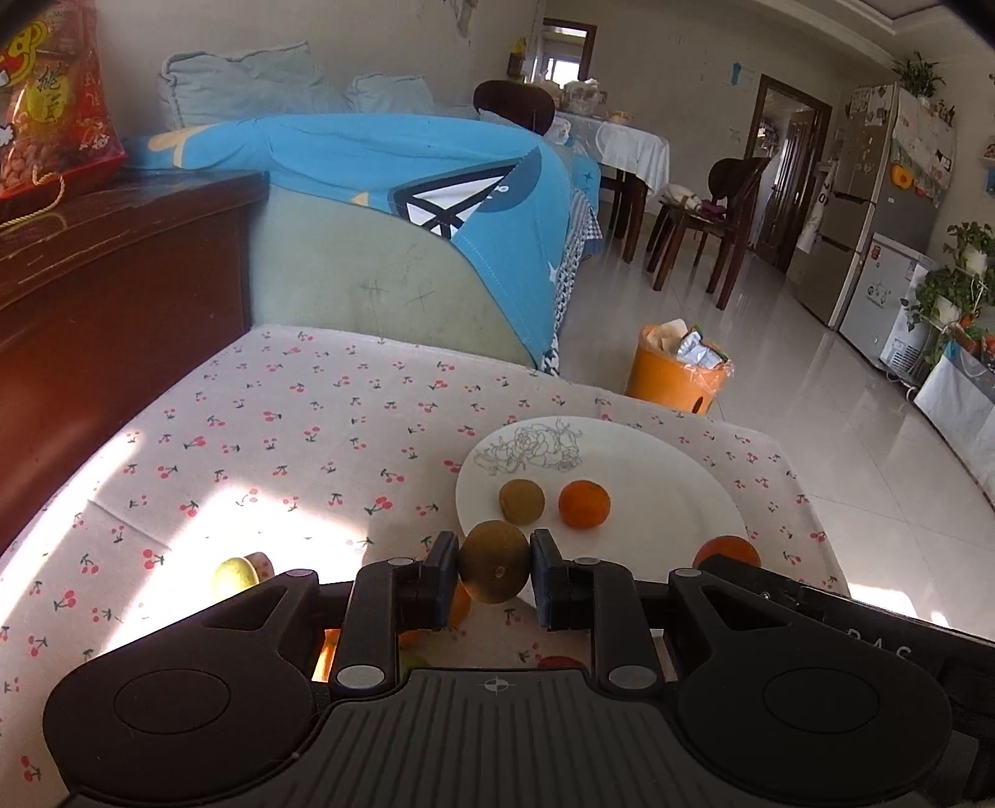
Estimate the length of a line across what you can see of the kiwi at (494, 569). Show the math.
Physical span ≈ 2.6 cm
Opposite edges: (494, 520), (494, 603)
Span in pixels = 603 - 520 = 83 px
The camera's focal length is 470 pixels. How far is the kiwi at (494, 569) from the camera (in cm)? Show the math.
Distance = focal length · physical span / span in pixels = 470 · 2.6 / 83 = 14.7 cm
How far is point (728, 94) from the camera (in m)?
3.252
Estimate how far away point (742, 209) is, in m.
1.837
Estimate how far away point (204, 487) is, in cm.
26.6
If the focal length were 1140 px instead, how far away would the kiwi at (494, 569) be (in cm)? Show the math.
Distance = focal length · physical span / span in pixels = 1140 · 2.6 / 83 = 35.7 cm
